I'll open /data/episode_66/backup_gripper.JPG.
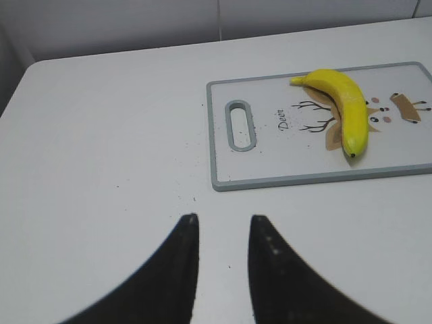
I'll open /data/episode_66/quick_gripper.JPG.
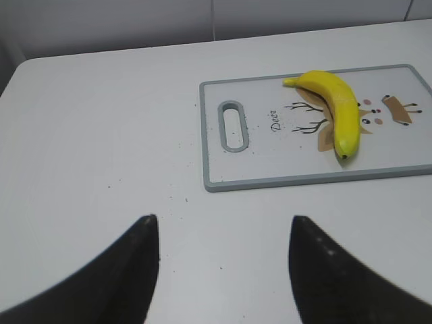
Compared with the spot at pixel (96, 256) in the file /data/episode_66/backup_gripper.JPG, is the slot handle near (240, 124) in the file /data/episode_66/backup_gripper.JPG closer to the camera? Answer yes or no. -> no
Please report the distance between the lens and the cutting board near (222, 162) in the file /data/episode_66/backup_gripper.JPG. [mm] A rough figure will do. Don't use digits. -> four hundred forty-nine millimetres
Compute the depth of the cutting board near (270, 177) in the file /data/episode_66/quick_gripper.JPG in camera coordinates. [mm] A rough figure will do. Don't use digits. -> four hundred twenty-five millimetres
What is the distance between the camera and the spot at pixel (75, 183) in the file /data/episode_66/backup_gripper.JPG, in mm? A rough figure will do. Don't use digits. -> four hundred fifty-three millimetres
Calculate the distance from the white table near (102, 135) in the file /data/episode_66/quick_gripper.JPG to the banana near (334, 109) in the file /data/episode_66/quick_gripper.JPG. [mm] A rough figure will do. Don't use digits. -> three hundred forty-three millimetres
